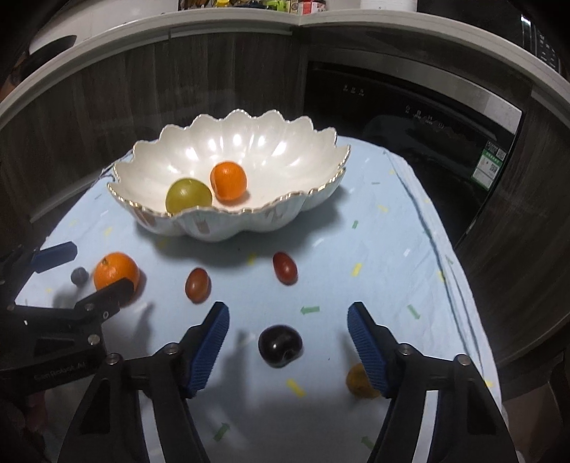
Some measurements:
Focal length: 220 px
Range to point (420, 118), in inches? Its depth is about 12.9 inches.
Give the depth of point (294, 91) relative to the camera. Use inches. Roughly 23.5 inches.
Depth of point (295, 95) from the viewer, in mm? Its depth is about 605 millimetres.
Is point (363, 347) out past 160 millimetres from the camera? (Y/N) N
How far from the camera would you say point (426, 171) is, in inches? 15.0 inches, roughly.
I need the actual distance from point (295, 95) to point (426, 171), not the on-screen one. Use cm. About 48.9 centimetres.
